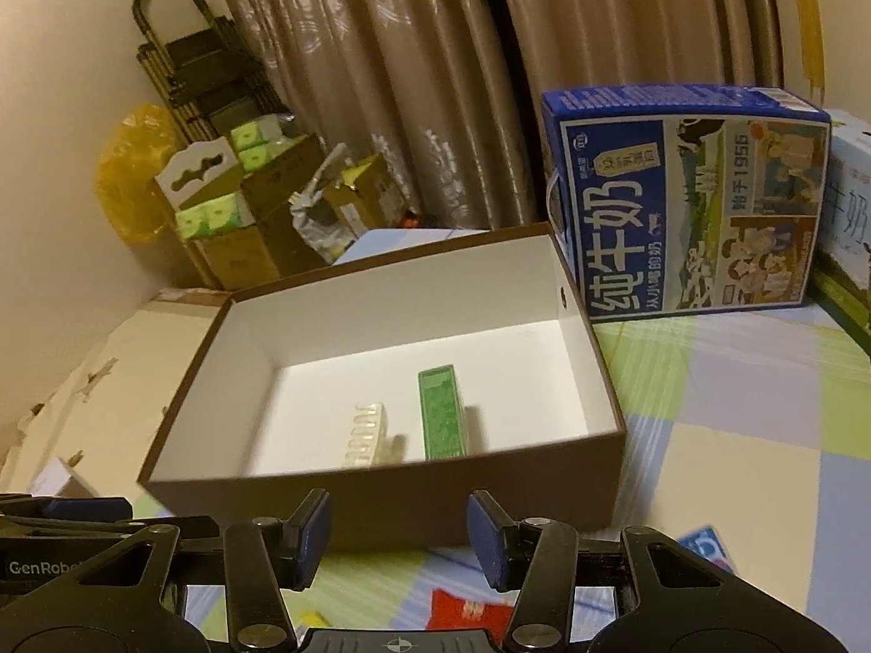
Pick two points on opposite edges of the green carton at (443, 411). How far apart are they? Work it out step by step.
Real size ≈ 3.2 cm
Edges: (421, 414), (462, 410)
Size in the image = sqrt((462 - 421)^2 + (414 - 410)^2) = 41 px
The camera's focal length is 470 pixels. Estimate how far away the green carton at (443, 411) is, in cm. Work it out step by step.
Depth = focal length * real size / size in the image = 470 * 3.2 / 41 = 36.7 cm
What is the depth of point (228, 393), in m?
0.464
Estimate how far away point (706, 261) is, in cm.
37.7
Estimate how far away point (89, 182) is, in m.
1.307
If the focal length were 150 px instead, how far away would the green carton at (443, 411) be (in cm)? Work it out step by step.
Depth = focal length * real size / size in the image = 150 * 3.2 / 41 = 11.7 cm
